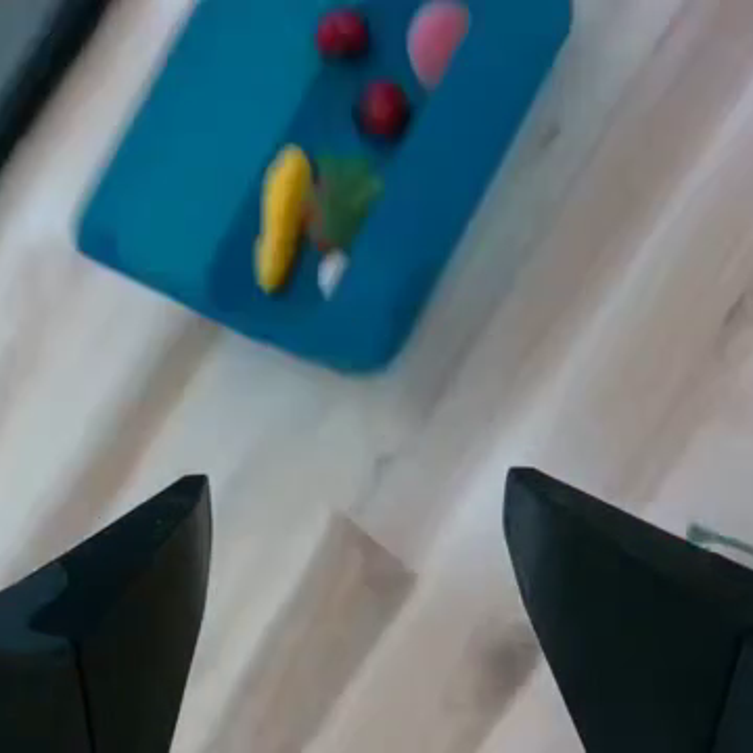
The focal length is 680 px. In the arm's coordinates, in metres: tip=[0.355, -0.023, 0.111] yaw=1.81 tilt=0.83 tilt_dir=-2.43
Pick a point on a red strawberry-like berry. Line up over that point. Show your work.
Red strawberry-like berry: pixel (383, 105)
Going straight down, the gripper lands at: (502, 571)
Offset right in the picture ≈ -0.021 m
Offset up in the picture ≈ 0.178 m
Picture right, in the arm's axes = (cos(yaw), sin(yaw)) = (cos(1.81), sin(1.81)) = (-0.237, 0.972)
Picture up, in the arm's axes = (-sin(yaw), cos(yaw)) = (-0.972, -0.237)
Move = offset right * picture right + offset up * picture up = -0.021 * (-0.237, 0.972) + 0.178 * (-0.972, -0.237) = (-0.168, -0.063) m
Goal = tip + move = (0.355, -0.023) + (-0.168, -0.063) = (0.187, -0.086) m
Length of the move = sqrt((-0.168)^2 + (-0.063)^2) = 0.179 m
Lined up before the move (within 0.02 m)? 0.179 >= 0.02, so no
